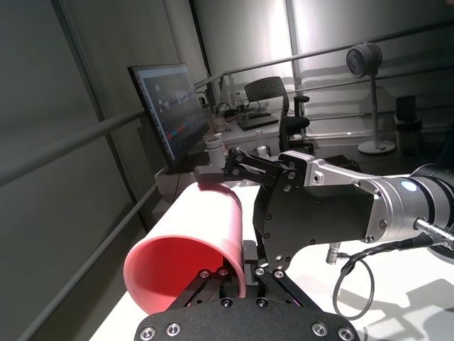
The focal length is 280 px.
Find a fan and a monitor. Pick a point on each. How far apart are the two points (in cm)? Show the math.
Fan: at (364, 56), depth ≈ 227.6 cm
Monitor: at (164, 87), depth ≈ 113.5 cm
Gap in the image plane ≈ 152.5 cm
Depth gap = 227.6 - 113.5 = 114.1 cm
Distance = √(gap in the image plane² + depth gap²) = √(152.5² + 114.1²) = 190.5 cm
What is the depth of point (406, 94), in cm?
262.5
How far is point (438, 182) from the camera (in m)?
0.255
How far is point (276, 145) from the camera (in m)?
1.542
